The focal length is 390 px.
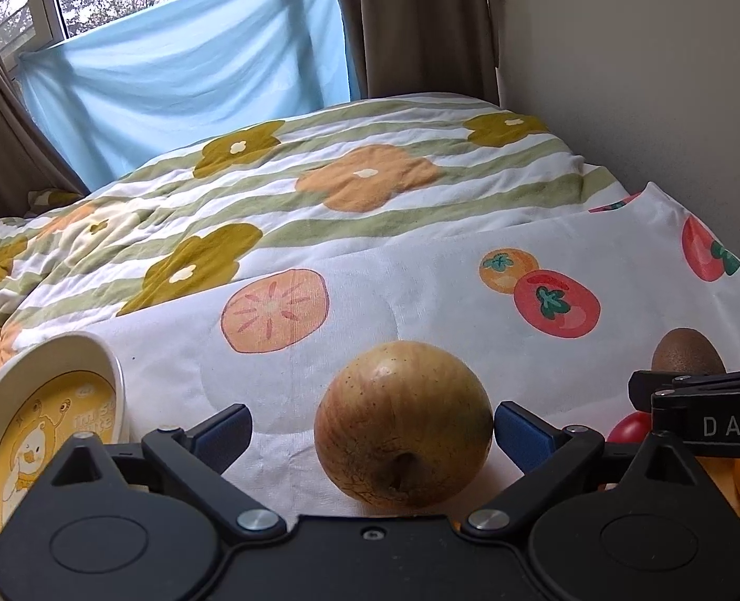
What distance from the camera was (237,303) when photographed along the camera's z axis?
283 millimetres

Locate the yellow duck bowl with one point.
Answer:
(39, 427)

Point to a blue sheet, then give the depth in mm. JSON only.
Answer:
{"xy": [186, 75], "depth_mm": 1171}

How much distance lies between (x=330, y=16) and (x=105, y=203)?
1.010 m

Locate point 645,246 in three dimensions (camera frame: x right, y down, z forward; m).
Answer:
(0.229, -0.048, 0.266)

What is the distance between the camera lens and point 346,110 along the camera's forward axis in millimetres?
1040

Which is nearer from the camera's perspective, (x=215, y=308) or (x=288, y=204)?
(x=215, y=308)

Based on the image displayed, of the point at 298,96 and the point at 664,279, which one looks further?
the point at 298,96

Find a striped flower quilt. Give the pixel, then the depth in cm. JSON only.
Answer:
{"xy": [275, 191], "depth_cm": 78.7}

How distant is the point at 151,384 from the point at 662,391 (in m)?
0.289

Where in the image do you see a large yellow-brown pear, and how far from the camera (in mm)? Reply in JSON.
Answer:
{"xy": [404, 422], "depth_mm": 130}

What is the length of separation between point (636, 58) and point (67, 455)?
1034 millimetres

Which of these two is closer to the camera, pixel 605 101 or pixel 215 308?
pixel 215 308

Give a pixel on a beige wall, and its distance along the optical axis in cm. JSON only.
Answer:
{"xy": [669, 86], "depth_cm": 54.4}

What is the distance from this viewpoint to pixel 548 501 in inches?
2.55

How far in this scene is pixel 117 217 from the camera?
86.7cm

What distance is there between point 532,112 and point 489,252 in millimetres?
1097

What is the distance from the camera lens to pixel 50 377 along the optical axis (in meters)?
0.236

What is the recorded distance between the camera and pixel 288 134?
0.997 metres

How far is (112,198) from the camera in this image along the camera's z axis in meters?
0.951

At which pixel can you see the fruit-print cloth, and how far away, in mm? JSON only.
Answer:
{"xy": [433, 296], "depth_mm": 260}

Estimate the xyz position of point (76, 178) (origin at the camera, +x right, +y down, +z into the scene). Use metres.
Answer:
(-1.224, -0.526, 1.243)

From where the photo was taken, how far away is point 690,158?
569 millimetres
